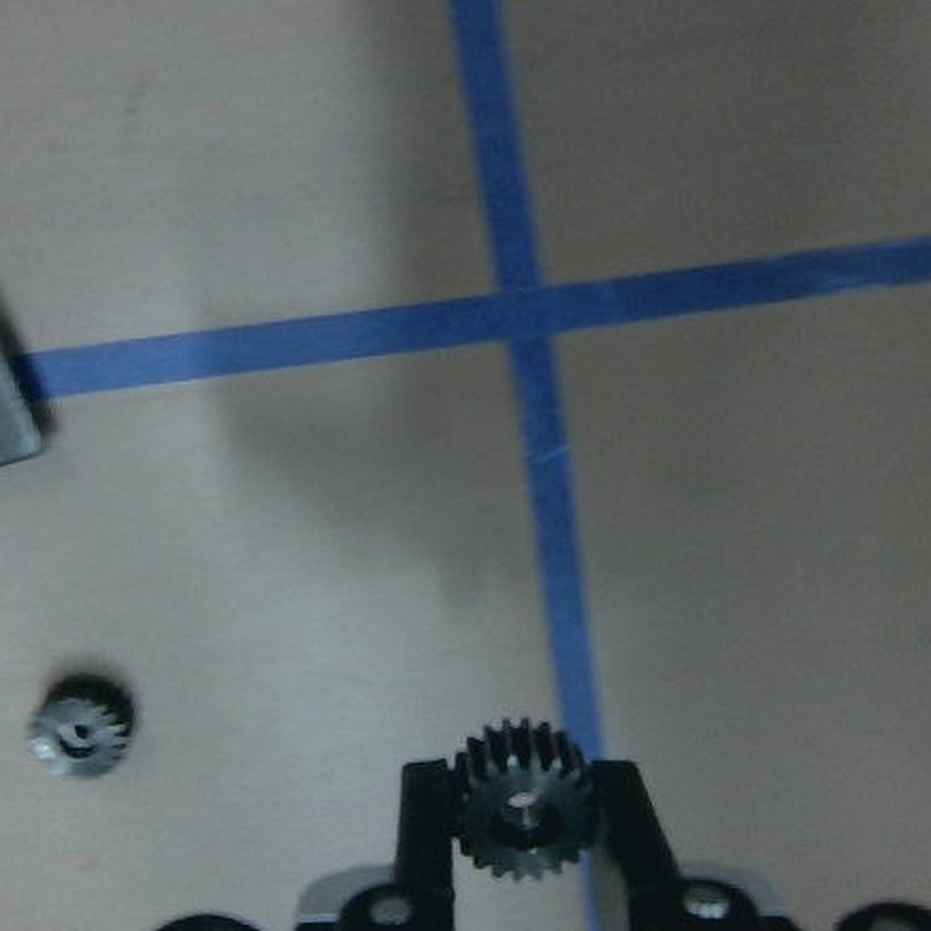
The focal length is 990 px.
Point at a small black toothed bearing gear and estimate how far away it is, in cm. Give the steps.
Position in the image: (525, 782)
Opposite edges: (519, 722), (530, 875)
Size in the image = √((530 - 519)² + (875 - 722)²) = 153 px
Physical size ≈ 2.3 cm
Distance from the camera = focal length · physical size / size in the image = 990 · 2.3 / 153 = 14.9 cm
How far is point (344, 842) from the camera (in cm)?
24.6
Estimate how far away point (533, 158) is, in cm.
20.3
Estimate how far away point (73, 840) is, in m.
0.240
